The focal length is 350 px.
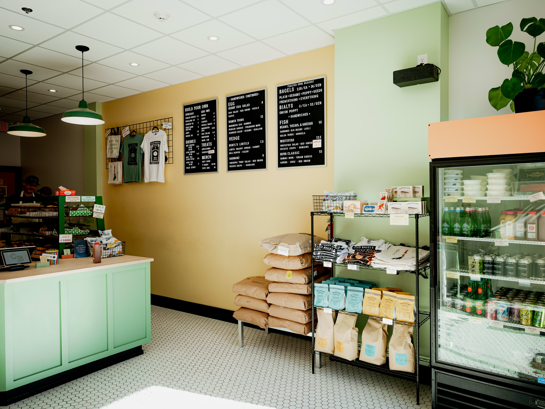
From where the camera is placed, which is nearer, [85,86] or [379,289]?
[379,289]

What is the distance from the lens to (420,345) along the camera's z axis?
10.5 feet

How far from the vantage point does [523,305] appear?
2.41m

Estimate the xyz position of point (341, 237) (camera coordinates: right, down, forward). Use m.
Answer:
(0.73, 0.34, 3.62)

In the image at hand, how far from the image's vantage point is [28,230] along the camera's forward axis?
16.3ft

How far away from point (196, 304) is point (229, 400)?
2483 mm

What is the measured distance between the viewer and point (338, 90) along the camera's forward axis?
364cm

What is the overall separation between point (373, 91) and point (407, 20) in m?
0.68

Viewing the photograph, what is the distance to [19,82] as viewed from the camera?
17.0 ft

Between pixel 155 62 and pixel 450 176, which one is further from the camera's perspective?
pixel 155 62

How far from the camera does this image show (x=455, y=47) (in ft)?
10.7

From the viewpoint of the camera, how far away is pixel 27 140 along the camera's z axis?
7.96 meters

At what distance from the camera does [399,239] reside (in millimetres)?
3320

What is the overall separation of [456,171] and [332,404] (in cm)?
208

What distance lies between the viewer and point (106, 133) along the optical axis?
20.7ft

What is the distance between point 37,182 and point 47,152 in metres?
1.97

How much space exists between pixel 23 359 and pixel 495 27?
4.57m

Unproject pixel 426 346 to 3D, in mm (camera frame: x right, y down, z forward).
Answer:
(1427, 1310, 3189)

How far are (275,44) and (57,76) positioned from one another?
127 inches

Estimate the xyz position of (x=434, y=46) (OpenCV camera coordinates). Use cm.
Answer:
(145, -141, 310)

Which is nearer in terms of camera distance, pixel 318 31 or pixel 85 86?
pixel 318 31

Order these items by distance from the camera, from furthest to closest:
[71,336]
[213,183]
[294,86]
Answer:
[213,183]
[294,86]
[71,336]

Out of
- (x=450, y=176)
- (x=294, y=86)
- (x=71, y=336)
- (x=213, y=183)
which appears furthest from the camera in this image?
(x=213, y=183)
